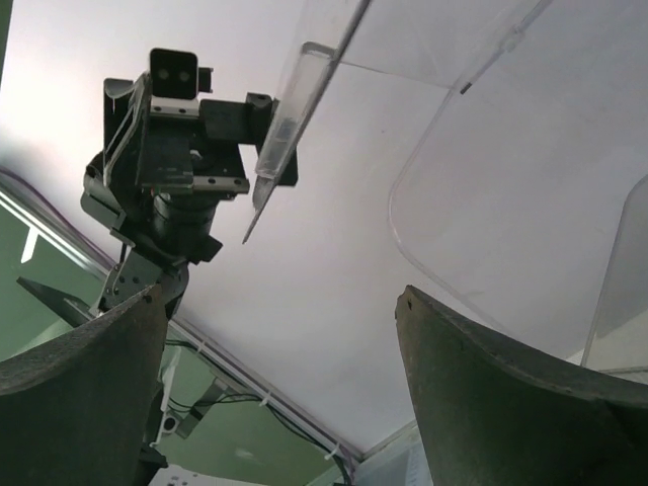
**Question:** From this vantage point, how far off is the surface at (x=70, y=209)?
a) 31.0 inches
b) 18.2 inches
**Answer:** a)

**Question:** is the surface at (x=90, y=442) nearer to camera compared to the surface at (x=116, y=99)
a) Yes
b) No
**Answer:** a)

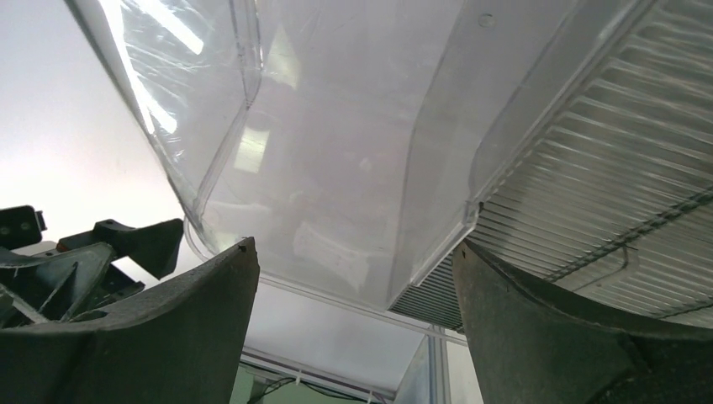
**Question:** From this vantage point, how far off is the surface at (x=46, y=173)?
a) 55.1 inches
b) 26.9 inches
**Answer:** b)

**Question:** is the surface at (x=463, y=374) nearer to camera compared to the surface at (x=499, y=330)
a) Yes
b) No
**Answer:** b)

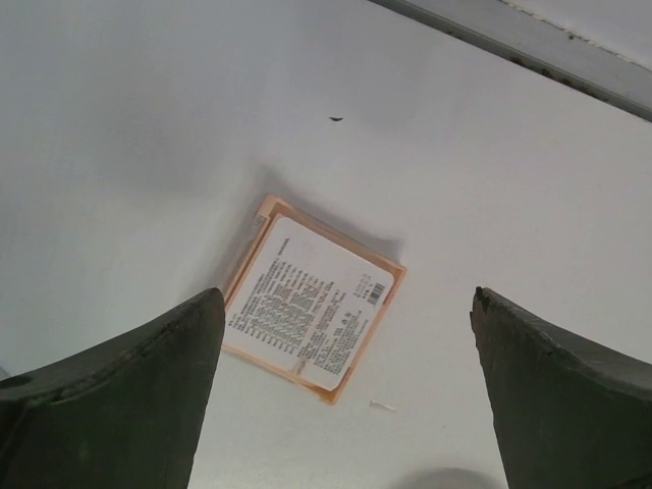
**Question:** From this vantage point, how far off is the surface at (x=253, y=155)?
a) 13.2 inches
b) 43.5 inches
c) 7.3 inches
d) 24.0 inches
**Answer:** c)

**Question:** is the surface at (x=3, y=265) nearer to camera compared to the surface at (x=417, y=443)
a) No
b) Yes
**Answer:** b)

